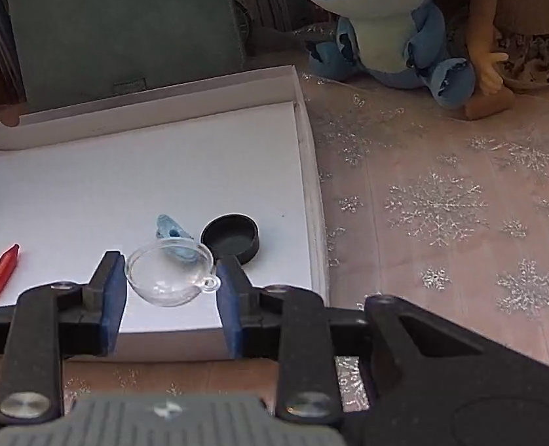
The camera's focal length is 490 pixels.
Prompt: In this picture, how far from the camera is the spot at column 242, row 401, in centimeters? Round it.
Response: About 6 cm from the camera.

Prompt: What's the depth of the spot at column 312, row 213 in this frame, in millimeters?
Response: Its depth is about 278 mm.

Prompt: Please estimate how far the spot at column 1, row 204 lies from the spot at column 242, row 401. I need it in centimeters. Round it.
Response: Around 37 cm, point to point.

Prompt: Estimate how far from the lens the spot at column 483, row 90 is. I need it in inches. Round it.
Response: That's 13 in.

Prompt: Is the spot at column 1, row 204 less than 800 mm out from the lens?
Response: yes

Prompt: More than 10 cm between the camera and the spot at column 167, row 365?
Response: yes

